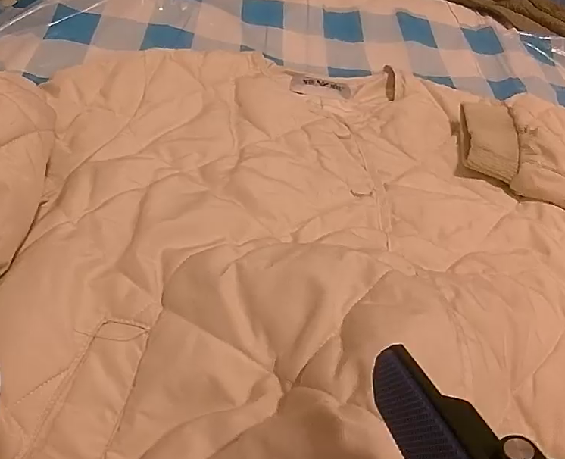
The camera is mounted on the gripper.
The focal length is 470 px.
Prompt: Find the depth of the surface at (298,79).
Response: ~51.1 centimeters.

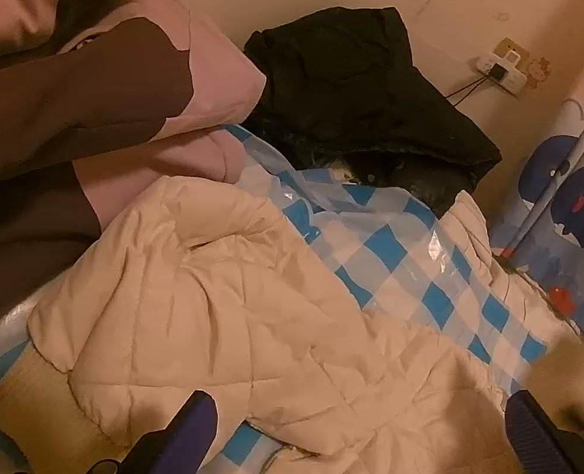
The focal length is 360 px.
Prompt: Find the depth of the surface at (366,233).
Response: ~49.3 centimeters.

